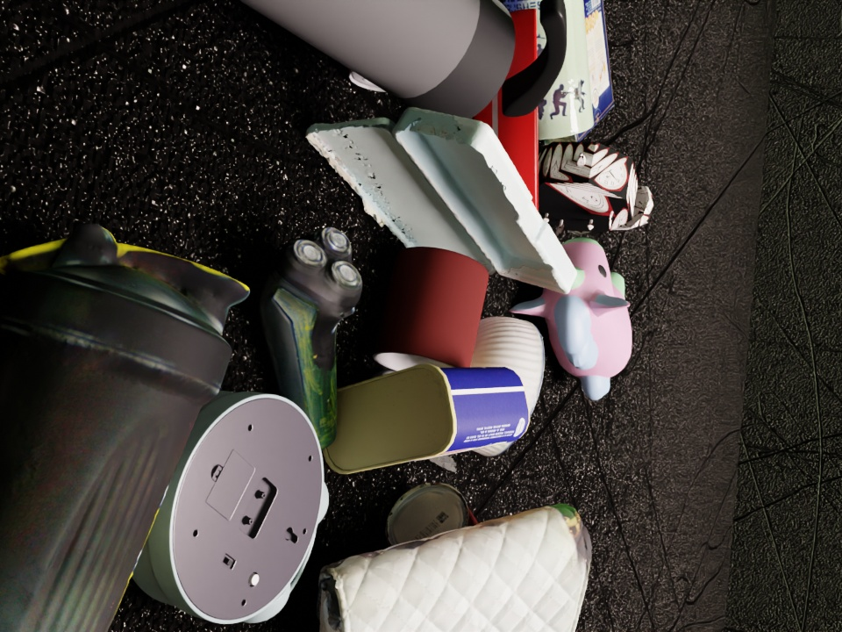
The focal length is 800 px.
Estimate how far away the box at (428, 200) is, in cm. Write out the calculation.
Edge pixels: (309, 128), (575, 285)
True span: about 21.6 cm
Span in pixels = sqrt((575 - 309)^2 + (285 - 128)^2) = 309 px
Depth = focal length * true span / span in pixels = 800 * 21.6 / 309 = 55.9 cm
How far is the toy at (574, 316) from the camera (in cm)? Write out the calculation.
Edge pixels: (520, 302), (604, 396)
True span: about 13.9 cm
Span in pixels = sqrt((604 - 520)^2 + (396 - 302)^2) = 126 px
Depth = focal length * true span / span in pixels = 800 * 13.9 / 126 = 88.3 cm
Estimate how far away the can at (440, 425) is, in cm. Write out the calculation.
Edge pixels: (324, 450), (528, 411)
True span: about 14.2 cm
Span in pixels = sqrt((528 - 324)^2 + (450 - 411)^2) = 208 px
Depth = focal length * true span / span in pixels = 800 * 14.2 / 208 = 54.6 cm
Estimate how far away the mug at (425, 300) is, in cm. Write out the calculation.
Edge pixels: (421, 247), (393, 368)
True span: about 9.6 cm
Span in pixels = sqrt((421 - 393)^2 + (368 - 247)^2) = 124 px
Depth = focal length * true span / span in pixels = 800 * 9.6 / 124 = 61.9 cm
